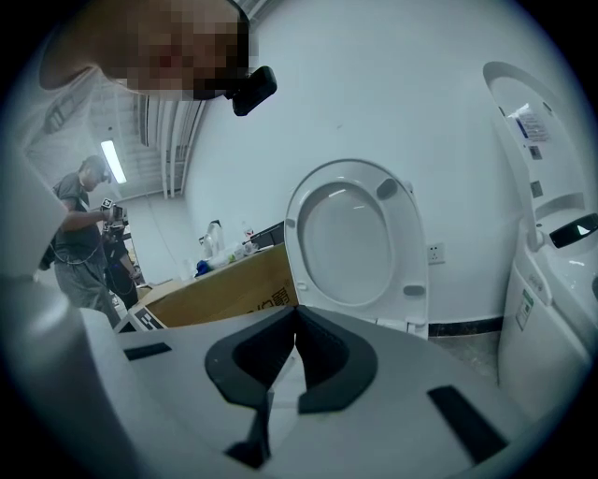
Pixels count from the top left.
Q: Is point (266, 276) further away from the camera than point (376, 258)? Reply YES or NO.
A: YES
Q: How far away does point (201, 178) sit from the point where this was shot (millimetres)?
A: 1745 mm
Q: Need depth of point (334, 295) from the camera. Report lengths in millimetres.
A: 357 mm
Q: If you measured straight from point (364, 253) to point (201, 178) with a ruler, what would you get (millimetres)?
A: 2351 mm
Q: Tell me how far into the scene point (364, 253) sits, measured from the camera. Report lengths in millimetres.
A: 292 mm
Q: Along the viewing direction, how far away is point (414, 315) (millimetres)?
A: 223 mm
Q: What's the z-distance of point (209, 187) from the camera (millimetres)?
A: 1577 mm
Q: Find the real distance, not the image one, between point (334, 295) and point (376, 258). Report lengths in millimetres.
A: 152 mm
